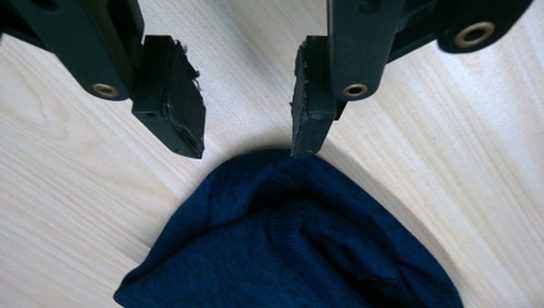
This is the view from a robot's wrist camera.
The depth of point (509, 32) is 12.1 cm.
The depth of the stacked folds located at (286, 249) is 14.2 cm.
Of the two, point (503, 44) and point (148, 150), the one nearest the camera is point (503, 44).
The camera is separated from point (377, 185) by 16.5 cm.
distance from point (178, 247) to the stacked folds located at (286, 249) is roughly 8.6 cm
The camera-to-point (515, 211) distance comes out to 16.6 cm.
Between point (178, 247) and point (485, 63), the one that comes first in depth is point (485, 63).
